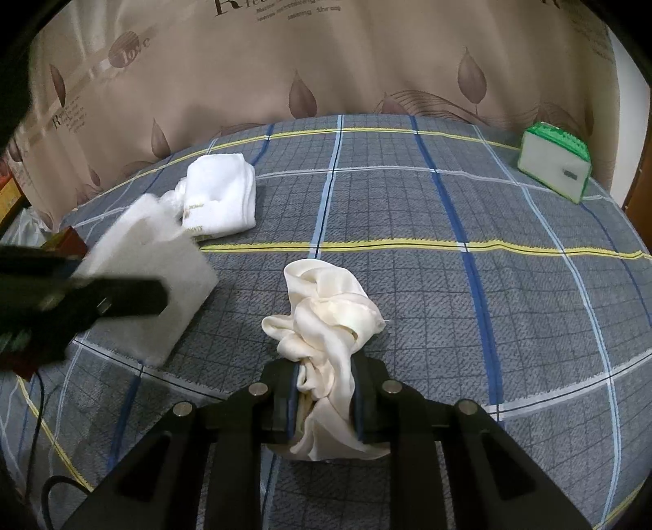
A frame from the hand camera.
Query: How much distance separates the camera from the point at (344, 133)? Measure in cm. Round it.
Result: About 29 cm
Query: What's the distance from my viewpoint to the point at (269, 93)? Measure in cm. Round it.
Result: About 30 cm
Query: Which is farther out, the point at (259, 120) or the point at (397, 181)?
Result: The point at (259, 120)
